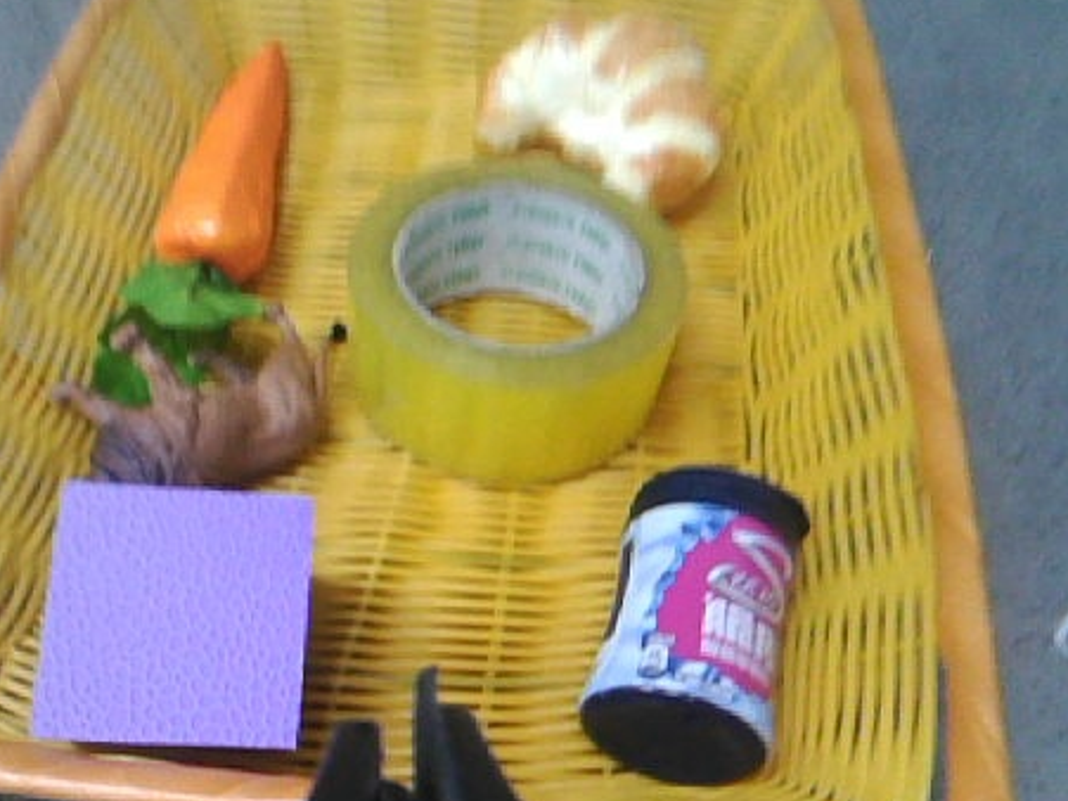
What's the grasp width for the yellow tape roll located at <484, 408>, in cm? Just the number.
10.1
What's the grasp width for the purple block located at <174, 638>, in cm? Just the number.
5.9
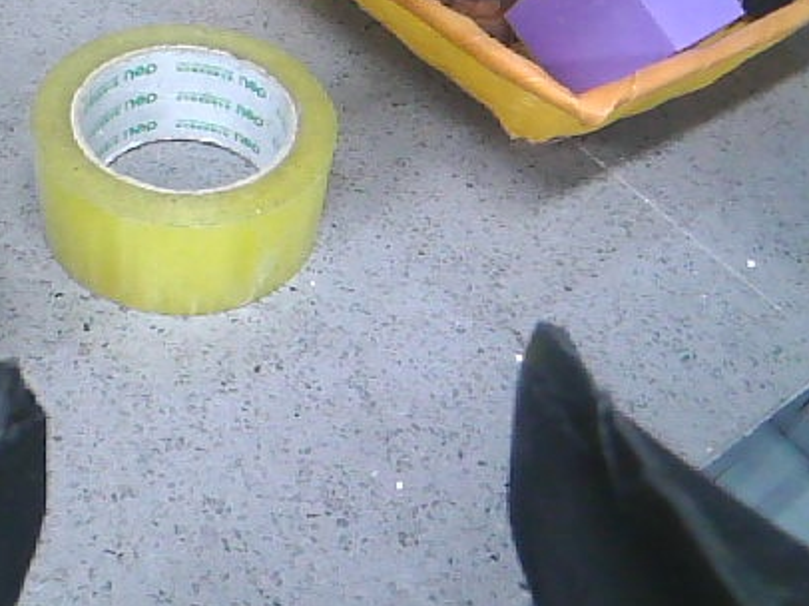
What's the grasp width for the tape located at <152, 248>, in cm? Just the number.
10.1
